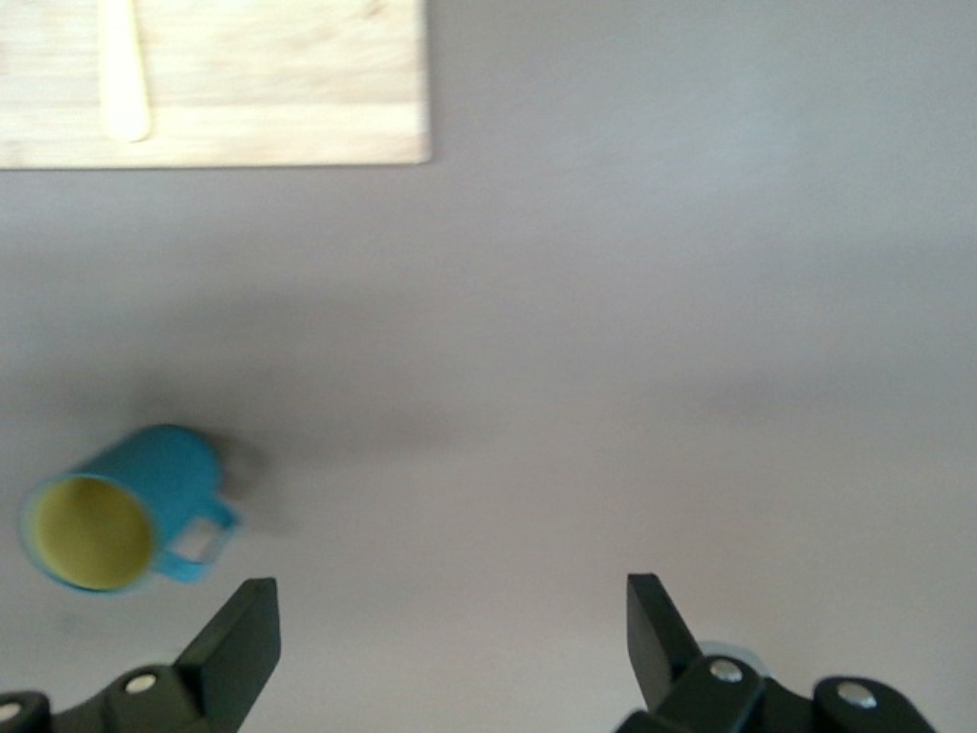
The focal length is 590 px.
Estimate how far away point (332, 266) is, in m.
0.411
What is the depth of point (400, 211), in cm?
40.4
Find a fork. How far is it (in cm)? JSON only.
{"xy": [122, 69], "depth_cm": 36.1}
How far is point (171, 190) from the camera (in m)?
0.387
